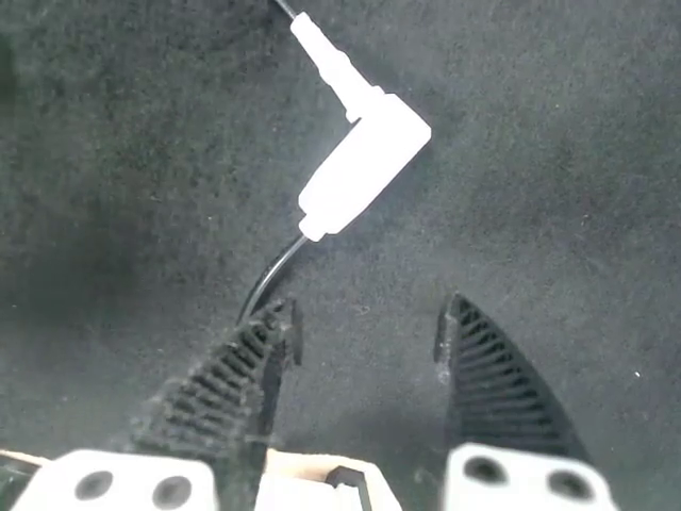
1. Between the white angled plug seen at <362, 160> and point <361, 318>, which is further from where the shot was taken?
point <361, 318>
2. What's the camera depth reading for point <578, 496>?
7.2 centimetres
3. Camera distance of point <626, 252>?
19.4 centimetres
4. Depth to point <252, 286>, please.
20.0 centimetres
5. Is the gap between the camera and point <521, 216> smaller than 50 centimetres? Reply YES or NO.
YES
